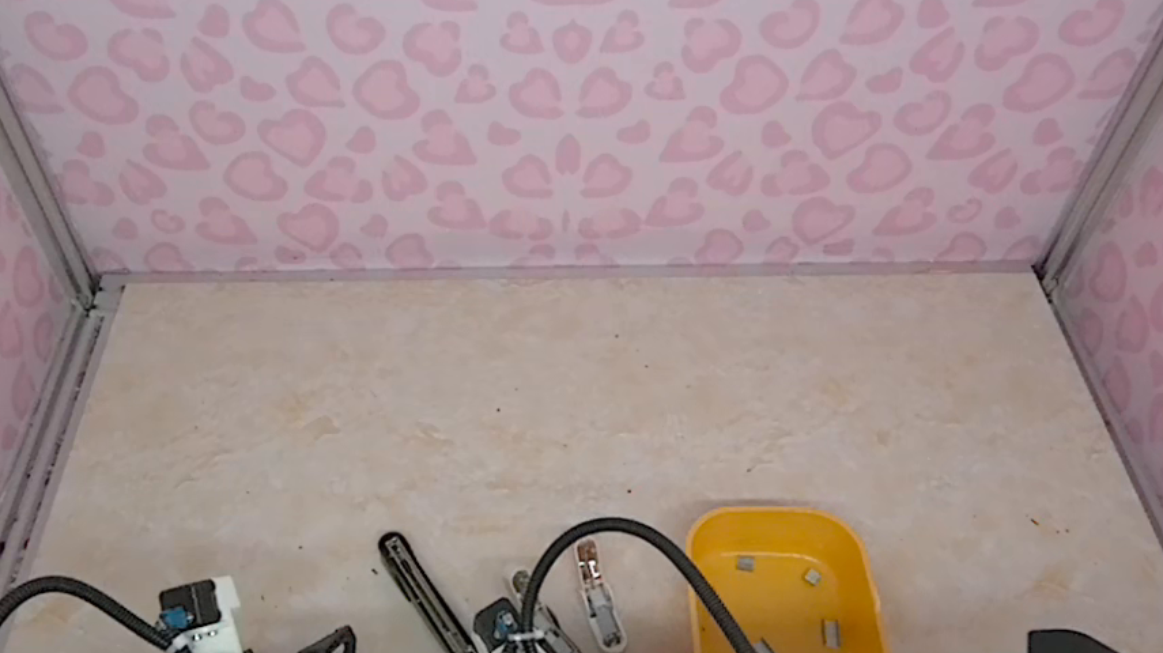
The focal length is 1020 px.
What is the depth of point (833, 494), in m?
1.033
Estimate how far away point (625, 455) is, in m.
1.069
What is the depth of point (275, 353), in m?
1.170
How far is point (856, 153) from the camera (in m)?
1.143
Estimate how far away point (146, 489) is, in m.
1.048
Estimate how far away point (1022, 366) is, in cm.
114.8
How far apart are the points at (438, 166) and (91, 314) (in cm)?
46.1
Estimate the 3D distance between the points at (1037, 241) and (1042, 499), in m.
0.376
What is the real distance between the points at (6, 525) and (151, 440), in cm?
17.2
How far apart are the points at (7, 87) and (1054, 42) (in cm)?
107.7
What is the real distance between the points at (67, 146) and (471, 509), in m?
0.602
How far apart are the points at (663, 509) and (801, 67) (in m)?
0.483
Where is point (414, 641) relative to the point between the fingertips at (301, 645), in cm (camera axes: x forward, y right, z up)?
12.3, 7.8, -3.1
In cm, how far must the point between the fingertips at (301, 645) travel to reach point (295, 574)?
17.7
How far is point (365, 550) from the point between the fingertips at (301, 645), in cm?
19.1
